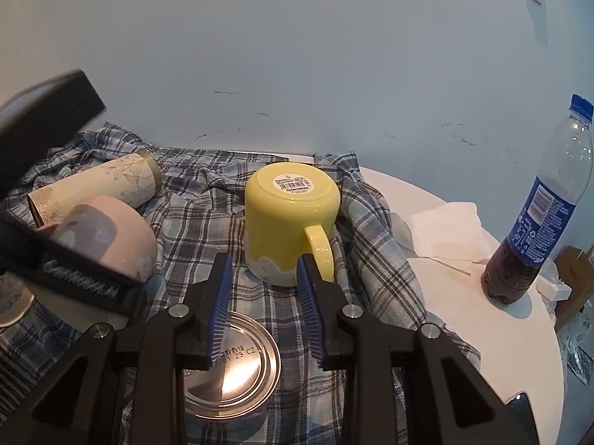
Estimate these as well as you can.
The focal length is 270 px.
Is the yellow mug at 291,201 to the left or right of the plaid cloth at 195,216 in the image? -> right
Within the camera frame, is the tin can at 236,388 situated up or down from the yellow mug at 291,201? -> down
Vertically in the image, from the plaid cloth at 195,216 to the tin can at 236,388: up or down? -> down
